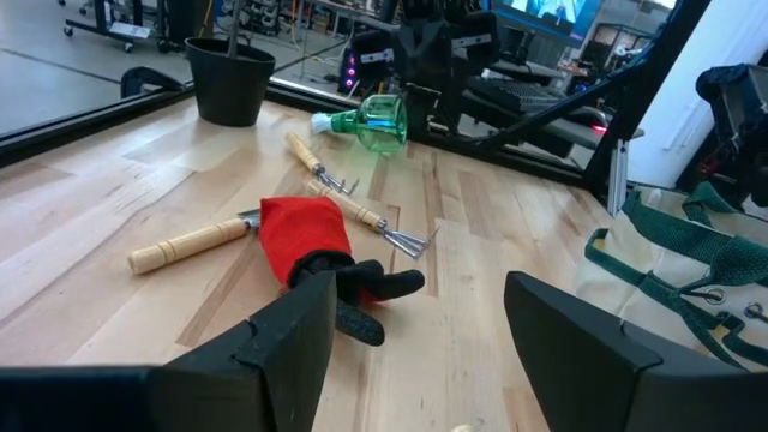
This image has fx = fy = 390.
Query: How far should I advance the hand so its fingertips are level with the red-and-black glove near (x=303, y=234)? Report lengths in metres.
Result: Around 0.181 m.
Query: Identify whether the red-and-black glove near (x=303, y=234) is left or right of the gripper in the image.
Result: Left.
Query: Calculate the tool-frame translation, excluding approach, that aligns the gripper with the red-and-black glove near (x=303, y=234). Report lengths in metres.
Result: Left by 0.076 m and down by 0.058 m.
